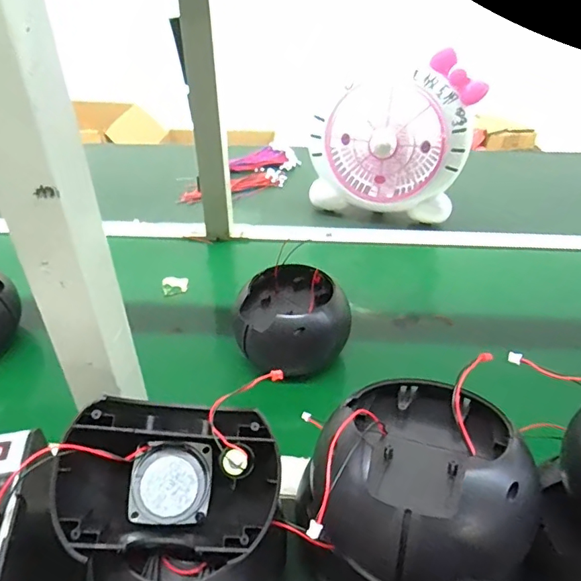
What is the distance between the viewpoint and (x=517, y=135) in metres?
1.91

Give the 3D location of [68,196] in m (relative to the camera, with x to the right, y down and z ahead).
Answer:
(-0.130, -0.055, 0.288)

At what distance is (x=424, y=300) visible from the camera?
0.93 m

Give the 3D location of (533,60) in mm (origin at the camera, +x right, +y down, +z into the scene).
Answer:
(994, -944, 2018)

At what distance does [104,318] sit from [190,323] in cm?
28.5

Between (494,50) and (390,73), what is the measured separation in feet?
5.00

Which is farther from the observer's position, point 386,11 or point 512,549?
point 386,11

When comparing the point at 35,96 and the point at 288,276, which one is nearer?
the point at 35,96

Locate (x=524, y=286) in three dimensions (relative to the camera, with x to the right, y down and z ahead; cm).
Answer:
(40.8, -0.8, 85.8)

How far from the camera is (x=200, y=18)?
624 mm

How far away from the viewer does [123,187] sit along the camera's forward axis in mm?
1064

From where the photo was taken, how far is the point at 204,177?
758 millimetres

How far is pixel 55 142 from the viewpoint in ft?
0.89

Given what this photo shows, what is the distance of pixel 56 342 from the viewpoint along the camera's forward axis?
1.148 feet

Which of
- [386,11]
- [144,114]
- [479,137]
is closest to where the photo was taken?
[386,11]

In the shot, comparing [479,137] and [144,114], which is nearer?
[479,137]

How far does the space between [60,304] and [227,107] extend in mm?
562

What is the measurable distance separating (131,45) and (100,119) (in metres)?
0.38

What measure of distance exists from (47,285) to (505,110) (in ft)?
6.97

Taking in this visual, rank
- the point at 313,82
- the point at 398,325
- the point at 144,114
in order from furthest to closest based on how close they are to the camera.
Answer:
the point at 144,114 → the point at 398,325 → the point at 313,82

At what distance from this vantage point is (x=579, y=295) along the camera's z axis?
808mm

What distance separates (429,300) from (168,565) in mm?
715

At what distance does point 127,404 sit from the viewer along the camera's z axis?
323mm
